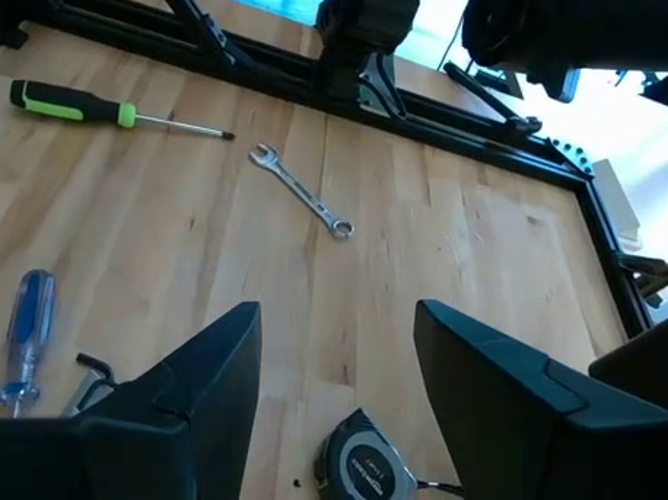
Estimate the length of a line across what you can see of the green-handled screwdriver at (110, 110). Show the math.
Physical span ≈ 20.9 cm
Opposite edges: (11, 92), (233, 134)
Span in pixels = √((233 − 11)² + (134 − 92)²) = 226 px
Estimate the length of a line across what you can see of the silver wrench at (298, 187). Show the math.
Physical span ≈ 13.9 cm
Opposite edges: (255, 148), (350, 234)
Span in pixels = √((350 − 255)² + (234 − 148)²) = 128 px
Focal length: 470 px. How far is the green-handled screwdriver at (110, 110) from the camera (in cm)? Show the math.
Distance = focal length × physical span ÷ span in pixels = 470 × 20.9 ÷ 226 = 43.5 cm
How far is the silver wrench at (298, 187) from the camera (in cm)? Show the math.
Distance = focal length × physical span ÷ span in pixels = 470 × 13.9 ÷ 128 = 51.0 cm
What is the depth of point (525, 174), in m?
0.632
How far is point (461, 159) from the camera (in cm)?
61.2
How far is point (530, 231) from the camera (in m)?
0.566
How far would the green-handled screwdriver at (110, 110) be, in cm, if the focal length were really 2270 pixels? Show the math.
Distance = focal length × physical span ÷ span in pixels = 2270 × 20.9 ÷ 226 = 209.9 cm
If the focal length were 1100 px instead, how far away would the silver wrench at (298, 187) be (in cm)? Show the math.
Distance = focal length × physical span ÷ span in pixels = 1100 × 13.9 ÷ 128 = 119.5 cm
